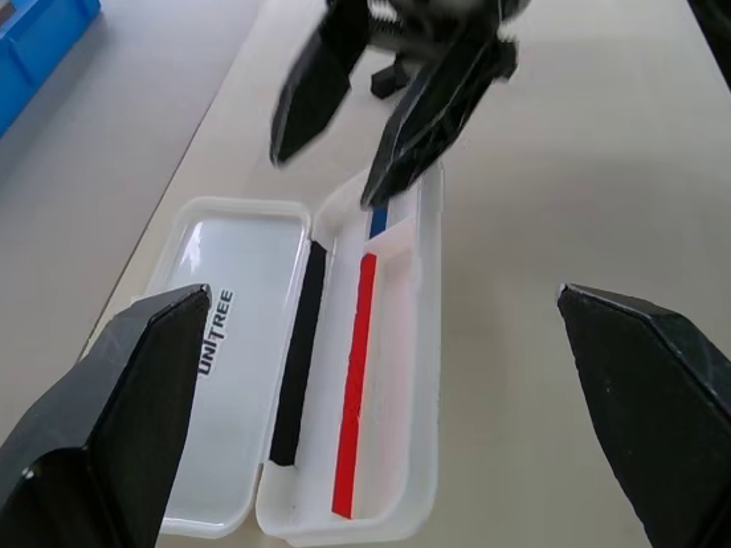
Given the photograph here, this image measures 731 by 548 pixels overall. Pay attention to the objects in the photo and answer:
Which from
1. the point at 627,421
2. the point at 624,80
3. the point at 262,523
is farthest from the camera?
the point at 624,80

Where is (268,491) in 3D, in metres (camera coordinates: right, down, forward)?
(-0.043, 0.096, 0.228)

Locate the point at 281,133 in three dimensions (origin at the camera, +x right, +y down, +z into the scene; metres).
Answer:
(-0.036, -0.060, 0.219)

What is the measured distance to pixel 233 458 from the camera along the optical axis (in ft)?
0.778

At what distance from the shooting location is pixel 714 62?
15.67 inches

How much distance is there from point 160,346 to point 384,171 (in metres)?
0.127

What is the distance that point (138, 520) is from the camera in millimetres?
68

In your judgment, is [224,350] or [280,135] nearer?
[280,135]

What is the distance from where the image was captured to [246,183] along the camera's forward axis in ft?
1.176

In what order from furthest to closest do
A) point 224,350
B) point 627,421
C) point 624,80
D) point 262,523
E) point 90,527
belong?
1. point 624,80
2. point 224,350
3. point 262,523
4. point 627,421
5. point 90,527

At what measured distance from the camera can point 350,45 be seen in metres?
0.228

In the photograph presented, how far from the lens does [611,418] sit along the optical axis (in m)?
0.087

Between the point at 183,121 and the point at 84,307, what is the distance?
0.183m

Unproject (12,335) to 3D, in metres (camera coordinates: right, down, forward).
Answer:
(-0.207, 0.036, 0.295)

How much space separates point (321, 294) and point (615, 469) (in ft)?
0.702

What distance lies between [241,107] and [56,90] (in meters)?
0.190

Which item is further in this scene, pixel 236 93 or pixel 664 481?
pixel 236 93

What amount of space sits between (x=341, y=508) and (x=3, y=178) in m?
0.362

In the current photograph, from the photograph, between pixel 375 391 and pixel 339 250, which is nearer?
pixel 375 391

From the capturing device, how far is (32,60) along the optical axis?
1.477 feet

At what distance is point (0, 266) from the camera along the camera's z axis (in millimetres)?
330

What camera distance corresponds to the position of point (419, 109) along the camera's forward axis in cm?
18.8

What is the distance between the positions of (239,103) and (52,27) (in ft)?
0.724
